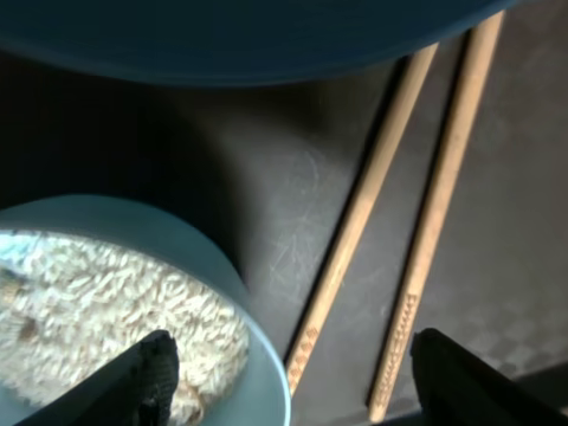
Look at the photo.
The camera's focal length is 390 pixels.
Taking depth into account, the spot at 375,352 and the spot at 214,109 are 12.1 cm apart.
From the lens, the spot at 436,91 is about 12.0 cm away.
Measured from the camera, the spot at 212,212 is 13.0 cm away.
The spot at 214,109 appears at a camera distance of 11.6 cm.
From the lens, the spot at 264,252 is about 13.9 cm away.
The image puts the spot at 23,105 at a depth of 11.0 cm.
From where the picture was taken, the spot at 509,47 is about 11.7 cm away.
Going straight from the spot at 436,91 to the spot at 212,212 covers 8.2 cm.
